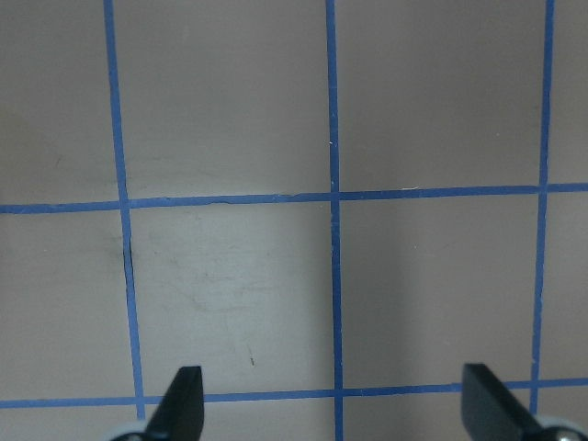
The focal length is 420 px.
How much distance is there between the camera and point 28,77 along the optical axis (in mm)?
463

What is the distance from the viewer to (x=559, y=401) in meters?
0.52

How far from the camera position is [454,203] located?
0.49 metres

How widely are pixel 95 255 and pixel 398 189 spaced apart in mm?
356

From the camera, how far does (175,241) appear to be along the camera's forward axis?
1.603 feet

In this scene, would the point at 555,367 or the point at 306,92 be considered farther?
the point at 555,367

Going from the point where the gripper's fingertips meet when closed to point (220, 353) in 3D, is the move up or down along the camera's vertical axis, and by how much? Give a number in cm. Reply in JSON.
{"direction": "down", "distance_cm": 10.1}

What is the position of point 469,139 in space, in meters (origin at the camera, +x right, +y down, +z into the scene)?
(0.194, -0.091, 0.482)

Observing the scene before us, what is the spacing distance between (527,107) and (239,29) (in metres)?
0.33

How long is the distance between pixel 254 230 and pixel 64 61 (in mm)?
277

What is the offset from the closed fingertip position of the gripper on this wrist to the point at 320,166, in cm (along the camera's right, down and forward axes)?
(1.3, -11.9, 32.1)

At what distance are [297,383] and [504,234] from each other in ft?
0.99

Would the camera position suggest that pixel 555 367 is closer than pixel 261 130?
No

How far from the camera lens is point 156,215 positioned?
1.590ft

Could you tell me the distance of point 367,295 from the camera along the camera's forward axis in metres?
0.50

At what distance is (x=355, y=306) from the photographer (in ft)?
1.65

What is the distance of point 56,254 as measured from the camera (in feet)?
1.60

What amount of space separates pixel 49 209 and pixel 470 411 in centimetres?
48.8

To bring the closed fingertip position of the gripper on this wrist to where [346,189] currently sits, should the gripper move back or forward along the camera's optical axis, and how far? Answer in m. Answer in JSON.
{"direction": "forward", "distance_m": 0.325}

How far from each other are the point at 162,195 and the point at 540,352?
1.600ft

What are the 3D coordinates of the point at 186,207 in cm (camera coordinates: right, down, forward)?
(-12.6, -1.4, 48.4)

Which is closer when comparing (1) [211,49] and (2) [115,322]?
(1) [211,49]

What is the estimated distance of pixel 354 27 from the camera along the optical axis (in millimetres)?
464

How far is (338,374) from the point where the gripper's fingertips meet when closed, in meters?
0.38

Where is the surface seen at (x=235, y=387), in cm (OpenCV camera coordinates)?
(-7.5, 20.2, 51.1)
